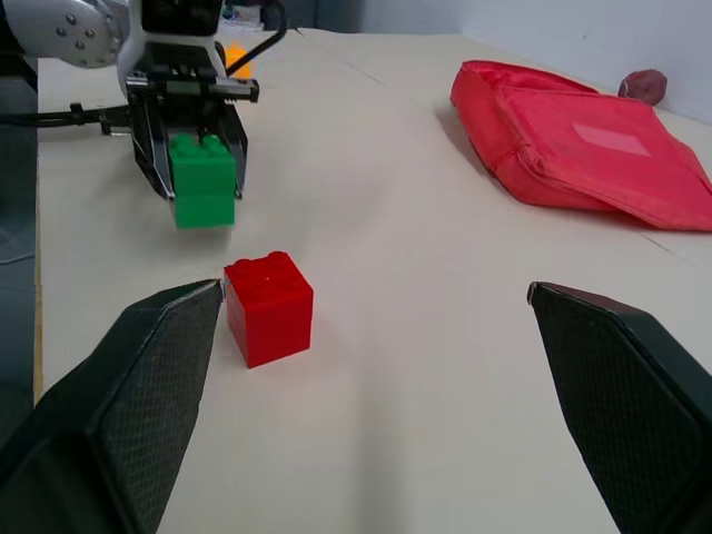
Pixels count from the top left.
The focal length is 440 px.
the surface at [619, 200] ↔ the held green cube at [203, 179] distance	314 millimetres
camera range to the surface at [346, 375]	205 millimetres
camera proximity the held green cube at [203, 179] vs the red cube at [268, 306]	the red cube
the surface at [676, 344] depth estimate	67 millimetres
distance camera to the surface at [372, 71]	618 millimetres
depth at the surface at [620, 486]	68 millimetres
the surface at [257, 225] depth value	288 millimetres
